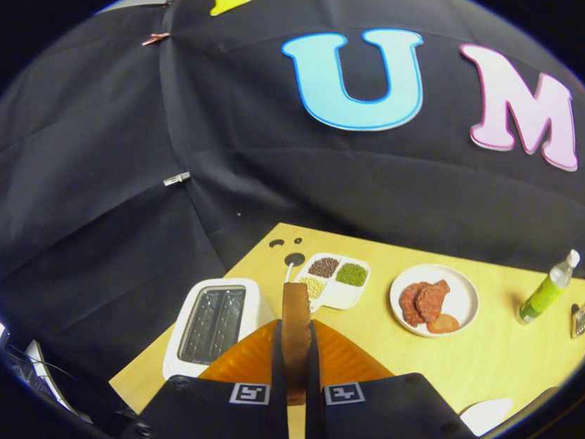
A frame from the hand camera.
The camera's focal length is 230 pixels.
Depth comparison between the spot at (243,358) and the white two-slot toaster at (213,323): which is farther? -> The white two-slot toaster
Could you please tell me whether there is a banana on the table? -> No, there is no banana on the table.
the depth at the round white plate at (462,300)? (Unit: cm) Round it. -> 38 cm
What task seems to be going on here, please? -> Handling a brown, slice-like item near a toaster
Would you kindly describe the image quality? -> Fairly clear, with fisheye distortion and dark corners
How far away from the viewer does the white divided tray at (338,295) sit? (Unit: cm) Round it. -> 46 cm
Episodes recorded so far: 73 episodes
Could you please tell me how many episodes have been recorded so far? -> 73 episodes
